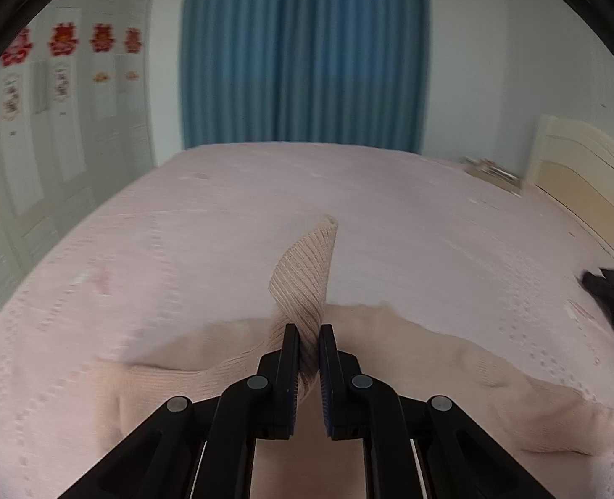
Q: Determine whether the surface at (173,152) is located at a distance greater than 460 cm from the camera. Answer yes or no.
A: no
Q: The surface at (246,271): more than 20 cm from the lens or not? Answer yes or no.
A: yes
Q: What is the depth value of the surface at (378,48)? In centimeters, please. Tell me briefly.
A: Roughly 146.9 cm.
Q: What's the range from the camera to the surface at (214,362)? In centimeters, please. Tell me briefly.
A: 27.6 cm or so.
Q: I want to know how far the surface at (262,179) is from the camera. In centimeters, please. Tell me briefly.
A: About 84.3 cm.
